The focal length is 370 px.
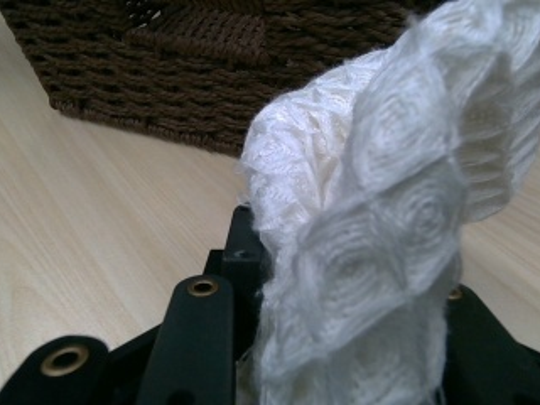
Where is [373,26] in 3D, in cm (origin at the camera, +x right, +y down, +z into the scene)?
(4.4, -7.6, 15.7)

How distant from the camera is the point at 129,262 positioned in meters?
0.192

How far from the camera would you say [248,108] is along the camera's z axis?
205mm

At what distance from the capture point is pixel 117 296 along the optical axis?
0.180m

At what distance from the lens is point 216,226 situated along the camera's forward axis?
20.5cm

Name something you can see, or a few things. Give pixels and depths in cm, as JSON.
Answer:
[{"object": "basket", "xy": [188, 49], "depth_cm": 19.0}, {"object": "bunched cloth", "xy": [388, 211], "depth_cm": 5.8}]

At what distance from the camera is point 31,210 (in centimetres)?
21.5

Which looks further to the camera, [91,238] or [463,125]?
[91,238]

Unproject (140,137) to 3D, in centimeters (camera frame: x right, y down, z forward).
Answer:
(-9.0, -4.5, 25.5)

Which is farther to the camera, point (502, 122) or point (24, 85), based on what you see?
point (24, 85)

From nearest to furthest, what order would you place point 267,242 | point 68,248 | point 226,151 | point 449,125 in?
point 449,125 → point 267,242 → point 68,248 → point 226,151

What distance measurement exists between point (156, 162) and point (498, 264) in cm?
20.6

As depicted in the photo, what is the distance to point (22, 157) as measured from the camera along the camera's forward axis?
24.4 cm

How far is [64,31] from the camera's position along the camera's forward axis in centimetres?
21.3

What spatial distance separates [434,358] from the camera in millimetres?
61

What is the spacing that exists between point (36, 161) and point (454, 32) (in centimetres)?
26.1

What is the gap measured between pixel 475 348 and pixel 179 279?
0.149 meters

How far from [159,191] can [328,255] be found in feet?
0.592
